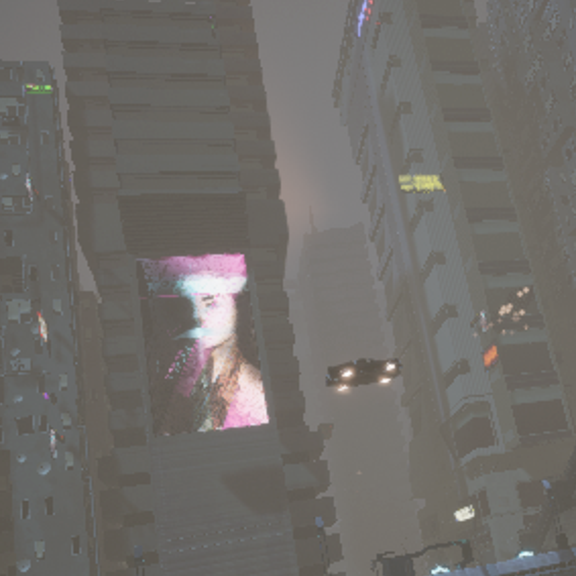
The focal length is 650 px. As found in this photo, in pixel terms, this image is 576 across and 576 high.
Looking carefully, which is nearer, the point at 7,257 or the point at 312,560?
the point at 312,560

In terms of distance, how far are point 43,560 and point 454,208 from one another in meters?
49.3

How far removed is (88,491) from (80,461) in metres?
2.68

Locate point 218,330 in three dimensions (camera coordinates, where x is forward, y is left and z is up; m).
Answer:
(73.00, 7.01, -5.10)

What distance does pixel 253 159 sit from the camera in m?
64.2

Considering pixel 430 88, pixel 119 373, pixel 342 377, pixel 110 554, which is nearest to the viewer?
pixel 342 377

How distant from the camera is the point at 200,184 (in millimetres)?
54917

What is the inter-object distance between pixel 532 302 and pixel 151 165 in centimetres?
3624

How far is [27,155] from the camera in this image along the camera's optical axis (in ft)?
196

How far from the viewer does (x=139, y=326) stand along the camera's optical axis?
5208 cm

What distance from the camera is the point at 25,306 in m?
53.9

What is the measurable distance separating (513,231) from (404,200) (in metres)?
14.1

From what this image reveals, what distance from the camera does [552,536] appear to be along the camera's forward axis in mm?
43921

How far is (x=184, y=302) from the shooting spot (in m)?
72.1

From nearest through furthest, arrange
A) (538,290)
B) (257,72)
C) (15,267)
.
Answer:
1. (15,267)
2. (538,290)
3. (257,72)

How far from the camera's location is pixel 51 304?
5401cm

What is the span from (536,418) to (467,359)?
29.9ft

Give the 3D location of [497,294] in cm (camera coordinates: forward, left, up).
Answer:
(6290, -2069, -62)

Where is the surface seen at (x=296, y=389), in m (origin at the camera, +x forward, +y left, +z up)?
(54.29, -0.81, -8.62)

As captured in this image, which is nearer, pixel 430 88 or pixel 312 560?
pixel 312 560

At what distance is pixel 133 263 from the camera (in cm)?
5447

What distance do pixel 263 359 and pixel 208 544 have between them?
14.6 metres

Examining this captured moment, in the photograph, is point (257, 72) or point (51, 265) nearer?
point (51, 265)
